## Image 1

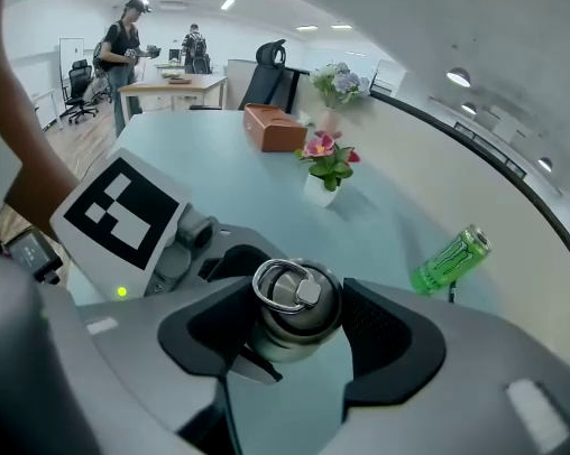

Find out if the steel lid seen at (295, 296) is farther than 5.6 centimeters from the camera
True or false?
true
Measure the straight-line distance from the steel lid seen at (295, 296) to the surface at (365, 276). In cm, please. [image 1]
20.9 centimeters
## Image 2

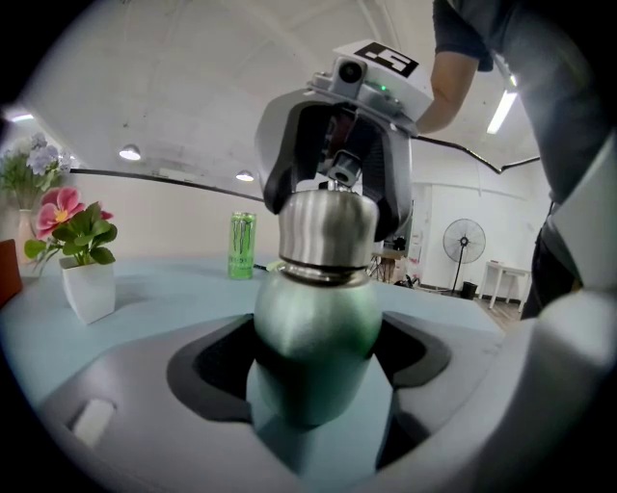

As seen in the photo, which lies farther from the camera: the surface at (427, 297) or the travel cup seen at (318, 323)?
the surface at (427, 297)
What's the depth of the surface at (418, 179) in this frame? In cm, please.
233.5 centimeters
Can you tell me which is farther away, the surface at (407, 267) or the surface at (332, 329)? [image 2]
the surface at (407, 267)
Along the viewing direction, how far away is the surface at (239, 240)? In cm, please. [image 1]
15.7 centimeters
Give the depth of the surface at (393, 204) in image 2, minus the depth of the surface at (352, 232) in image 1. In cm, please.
-26.3 centimeters
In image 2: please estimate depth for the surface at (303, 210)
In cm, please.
7.2 centimeters
